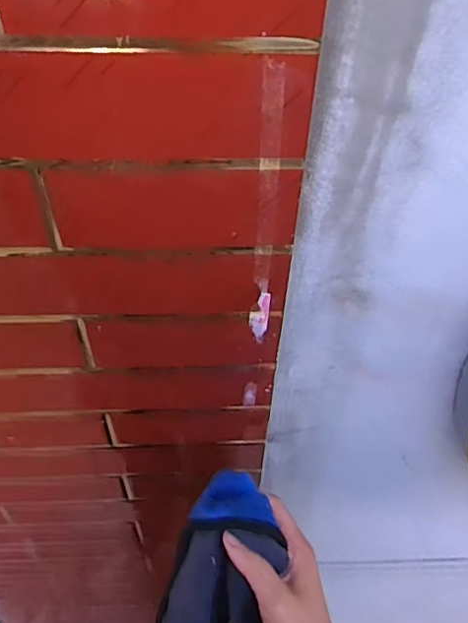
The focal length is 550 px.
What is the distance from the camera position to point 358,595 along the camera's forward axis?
1.441m

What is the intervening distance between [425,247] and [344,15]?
0.158 meters

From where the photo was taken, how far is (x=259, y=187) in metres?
0.280

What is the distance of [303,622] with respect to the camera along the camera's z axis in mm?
410

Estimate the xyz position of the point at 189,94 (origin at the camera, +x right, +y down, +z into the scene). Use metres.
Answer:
(-0.020, -0.098, 0.241)

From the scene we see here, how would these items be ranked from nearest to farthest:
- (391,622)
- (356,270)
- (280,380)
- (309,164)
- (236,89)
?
1. (236,89)
2. (309,164)
3. (356,270)
4. (280,380)
5. (391,622)

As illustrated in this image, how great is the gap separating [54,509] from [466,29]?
5.356 ft

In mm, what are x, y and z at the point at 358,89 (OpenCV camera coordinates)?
(57, -103, 245)

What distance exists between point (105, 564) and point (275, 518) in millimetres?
1297

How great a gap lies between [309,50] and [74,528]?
159.7 centimetres

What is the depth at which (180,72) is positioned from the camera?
232 millimetres

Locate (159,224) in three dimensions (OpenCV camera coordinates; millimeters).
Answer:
(-42, -49, 304)

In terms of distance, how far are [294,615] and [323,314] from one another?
0.705 feet

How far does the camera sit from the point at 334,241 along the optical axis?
32.0 cm

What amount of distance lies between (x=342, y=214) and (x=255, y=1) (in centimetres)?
12.8

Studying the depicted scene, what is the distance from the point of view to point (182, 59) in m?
0.227

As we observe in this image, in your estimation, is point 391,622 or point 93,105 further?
point 391,622

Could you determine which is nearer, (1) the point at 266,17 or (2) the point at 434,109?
(1) the point at 266,17

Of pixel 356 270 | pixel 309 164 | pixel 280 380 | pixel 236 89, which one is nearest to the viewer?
pixel 236 89

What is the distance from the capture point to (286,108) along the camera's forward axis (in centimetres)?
24.6

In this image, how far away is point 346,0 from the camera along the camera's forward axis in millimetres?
214

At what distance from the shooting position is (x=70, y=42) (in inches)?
8.59

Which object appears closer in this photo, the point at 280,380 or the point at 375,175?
the point at 375,175
